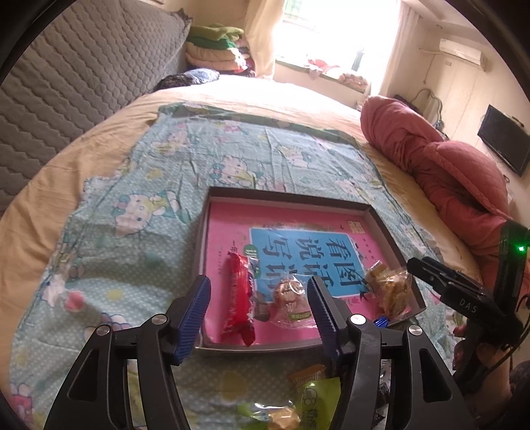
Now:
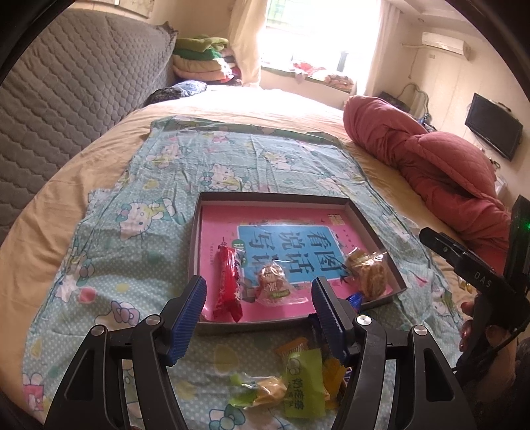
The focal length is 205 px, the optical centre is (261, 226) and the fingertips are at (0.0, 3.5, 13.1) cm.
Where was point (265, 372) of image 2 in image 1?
[275, 400]
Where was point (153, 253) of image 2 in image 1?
[152, 256]
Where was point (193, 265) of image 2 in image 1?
[199, 271]
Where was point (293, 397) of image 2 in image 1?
[305, 426]
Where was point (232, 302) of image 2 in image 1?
[244, 324]
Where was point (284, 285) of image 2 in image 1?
[305, 306]
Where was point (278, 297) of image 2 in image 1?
[297, 319]
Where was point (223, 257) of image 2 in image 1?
[234, 267]
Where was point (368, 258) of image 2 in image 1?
[393, 274]
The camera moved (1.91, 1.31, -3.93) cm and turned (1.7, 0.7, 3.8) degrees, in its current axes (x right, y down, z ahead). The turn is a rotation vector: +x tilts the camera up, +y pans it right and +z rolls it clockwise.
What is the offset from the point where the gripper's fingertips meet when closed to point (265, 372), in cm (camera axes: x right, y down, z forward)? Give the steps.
Same point in image 1: (275, 400)
Lens distortion: too large to triangulate
Depth ~ 17.6 cm
Right of the camera ~ 0.4 cm
Down from the camera ~ 15.4 cm
Offset = (right, down, depth) - fingertips = (0.4, 15.4, 17.6) - (0.0, 3.5, 13.1) = (0.4, 11.9, 4.5) cm
Between the fingers? no
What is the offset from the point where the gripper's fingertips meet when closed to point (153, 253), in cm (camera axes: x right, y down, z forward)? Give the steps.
Same point in image 1: (152, 256)
Lens distortion: large, but it mostly cancels out here
Corrected for the turn = (152, 256) rotated by (-1.7, -0.7, -3.8) degrees = (151, 270)
Shift in y = 270 - 253 = 17 px
Pixels from centre = 270 - 226 = 44 px
Depth = (focal length * move down - pixels from centre * move ahead) / shift = (205 * 1.31 - 44 * (-3.93)) / 17 = (268.55 - (-172.92)) / 17 = 441.47 / 17 = 26.0 cm
Right of the camera ~ -15.2 cm
Down from the camera ~ 3.8 cm
Offset = (right, down, depth) - fingertips = (-15.2, 3.8, 26.0) - (0.0, 3.5, 13.1) = (-15.2, 0.3, 12.9) cm
Between the fingers? no
